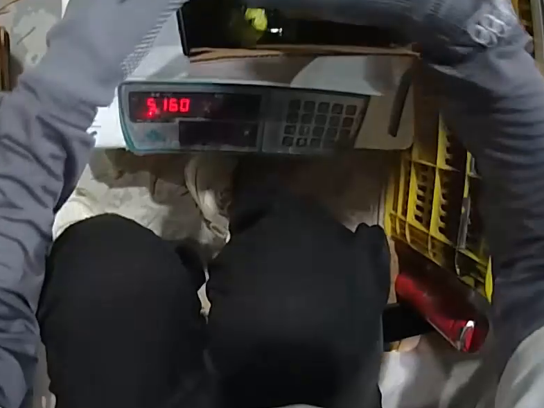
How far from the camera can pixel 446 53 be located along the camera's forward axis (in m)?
0.23

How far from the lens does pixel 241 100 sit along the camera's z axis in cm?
47.9

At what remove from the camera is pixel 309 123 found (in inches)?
20.10

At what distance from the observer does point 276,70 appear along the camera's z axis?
43.5 centimetres

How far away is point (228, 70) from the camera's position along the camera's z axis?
430 millimetres

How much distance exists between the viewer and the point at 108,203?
630 mm

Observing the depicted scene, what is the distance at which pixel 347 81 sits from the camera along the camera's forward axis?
0.47 metres

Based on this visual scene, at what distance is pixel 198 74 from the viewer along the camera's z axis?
0.42m

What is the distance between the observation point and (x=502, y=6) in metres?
0.20
